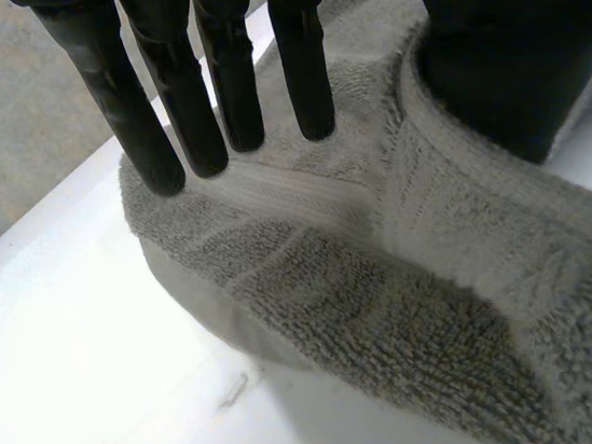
What is the direct line distance between point column 153, row 344 and point column 134, row 438? I need it in inches. -> 2.1
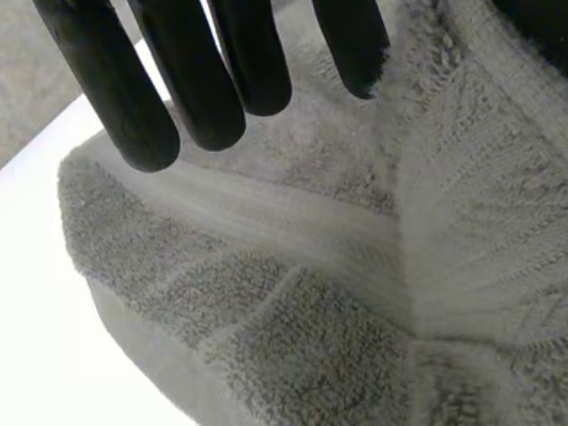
What is the direct line distance between point column 171, row 422 and point column 66, row 99? I need it in inches. -> 20.7
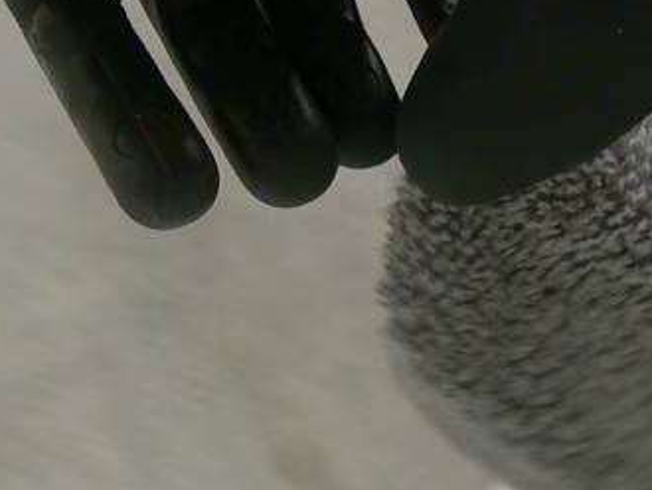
What is the direct line distance between point column 198, row 447 and point column 0, row 22? I need it in inches. -> 13.6
